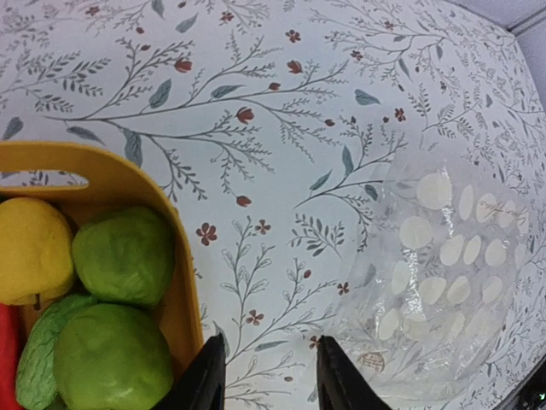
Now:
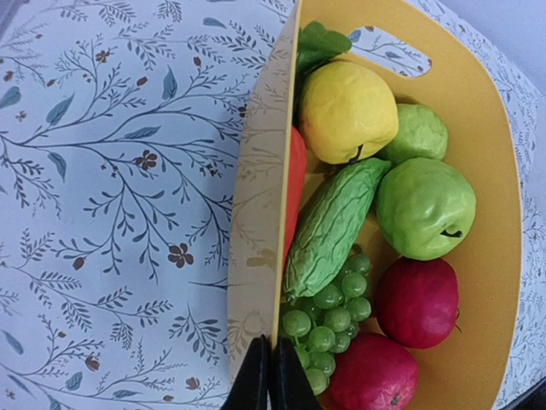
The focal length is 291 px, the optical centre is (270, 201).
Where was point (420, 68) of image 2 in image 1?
[273, 86]
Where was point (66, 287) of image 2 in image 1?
out of view
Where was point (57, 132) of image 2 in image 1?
out of view
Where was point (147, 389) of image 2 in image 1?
out of view
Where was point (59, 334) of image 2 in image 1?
out of view
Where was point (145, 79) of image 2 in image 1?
out of view
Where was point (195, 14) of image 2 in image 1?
out of view
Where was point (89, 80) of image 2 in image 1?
out of view
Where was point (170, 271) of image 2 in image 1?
out of view
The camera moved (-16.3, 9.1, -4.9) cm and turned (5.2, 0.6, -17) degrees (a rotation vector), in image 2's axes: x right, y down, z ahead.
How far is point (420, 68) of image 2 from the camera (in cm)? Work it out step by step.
Same point in image 1: (273, 86)
Lens distortion: too large to triangulate
Estimated depth ≈ 31.1 cm
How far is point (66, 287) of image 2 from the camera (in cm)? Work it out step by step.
Same point in image 1: out of view, so can't triangulate
Estimated depth ≈ 17.5 cm
